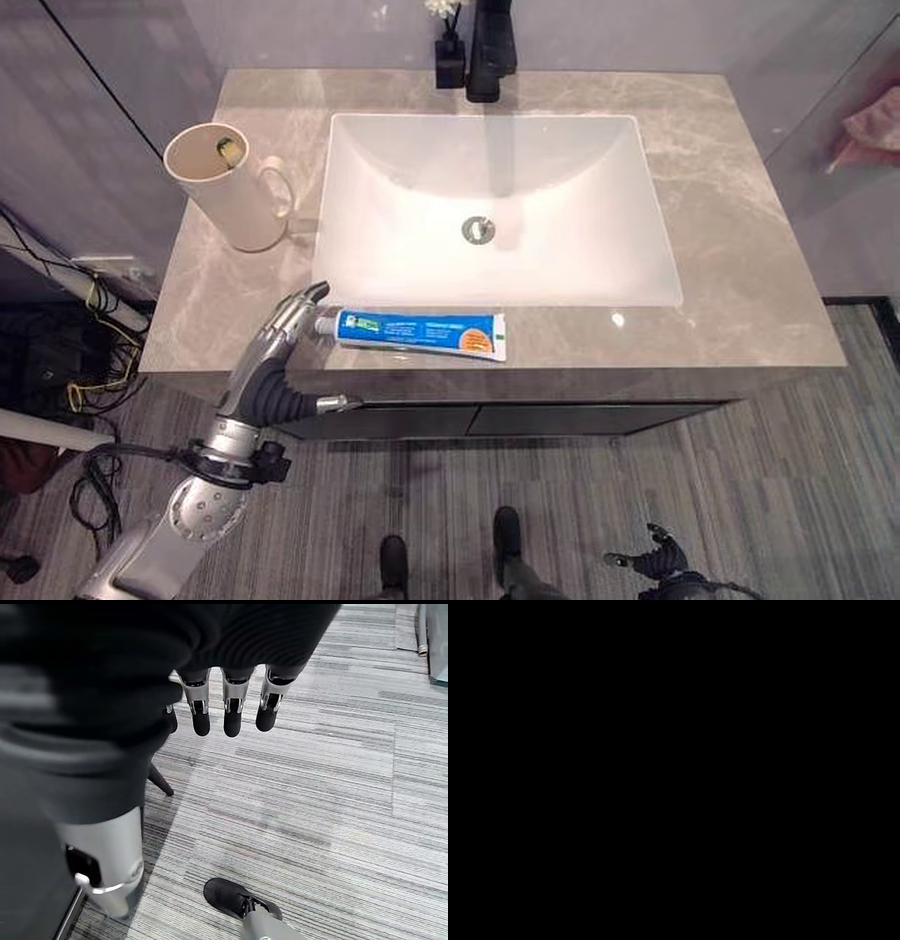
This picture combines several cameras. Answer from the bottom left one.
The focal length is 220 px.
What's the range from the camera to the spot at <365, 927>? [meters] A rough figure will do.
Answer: Roughly 0.47 meters.
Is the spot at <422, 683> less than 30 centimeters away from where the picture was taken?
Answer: Nope.
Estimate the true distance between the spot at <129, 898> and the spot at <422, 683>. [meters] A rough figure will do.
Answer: Approximately 0.97 meters.
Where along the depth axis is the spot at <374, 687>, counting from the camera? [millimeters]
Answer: About 702 millimeters.
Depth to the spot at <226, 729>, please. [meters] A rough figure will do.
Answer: 0.20 meters, roughly.
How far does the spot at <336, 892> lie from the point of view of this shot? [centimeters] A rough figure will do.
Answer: It's 50 centimeters away.
